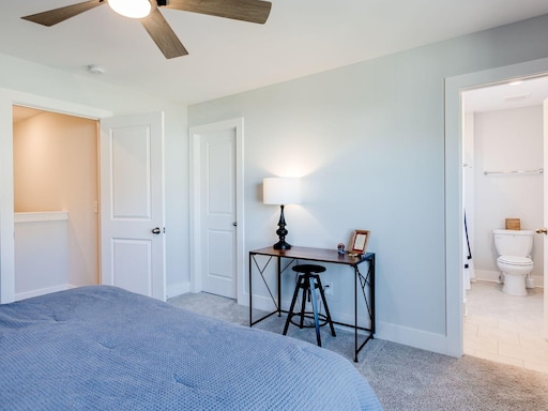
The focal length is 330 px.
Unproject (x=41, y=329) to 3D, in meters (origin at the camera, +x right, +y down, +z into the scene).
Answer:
(-0.90, 0.48, 1.25)

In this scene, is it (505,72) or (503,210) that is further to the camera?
(503,210)

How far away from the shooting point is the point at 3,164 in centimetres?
265

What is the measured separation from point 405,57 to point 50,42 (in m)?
2.75

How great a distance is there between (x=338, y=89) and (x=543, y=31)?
4.70 feet

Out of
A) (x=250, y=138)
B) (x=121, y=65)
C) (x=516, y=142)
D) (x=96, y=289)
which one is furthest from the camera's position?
(x=516, y=142)

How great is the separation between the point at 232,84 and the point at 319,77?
0.91m

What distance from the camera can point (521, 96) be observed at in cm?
392

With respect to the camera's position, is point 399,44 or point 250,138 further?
point 250,138

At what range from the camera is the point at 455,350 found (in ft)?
8.18

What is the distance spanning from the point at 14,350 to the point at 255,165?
2.73 meters

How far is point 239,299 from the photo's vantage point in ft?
12.1

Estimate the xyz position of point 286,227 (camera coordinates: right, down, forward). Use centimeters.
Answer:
(12, 22, 337)

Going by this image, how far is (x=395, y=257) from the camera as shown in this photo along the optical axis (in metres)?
2.74

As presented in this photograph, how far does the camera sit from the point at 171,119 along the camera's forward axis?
3.97 metres

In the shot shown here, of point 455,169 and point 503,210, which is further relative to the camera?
point 503,210

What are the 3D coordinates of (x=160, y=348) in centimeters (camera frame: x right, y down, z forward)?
(-39, 48, 111)

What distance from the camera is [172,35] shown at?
5.48 feet

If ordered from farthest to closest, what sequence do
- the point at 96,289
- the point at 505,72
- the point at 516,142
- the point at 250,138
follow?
the point at 516,142
the point at 250,138
the point at 505,72
the point at 96,289

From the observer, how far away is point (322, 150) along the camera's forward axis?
3097 mm

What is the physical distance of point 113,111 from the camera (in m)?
3.42

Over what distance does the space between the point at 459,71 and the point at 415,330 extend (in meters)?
2.02

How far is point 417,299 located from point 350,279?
57 cm
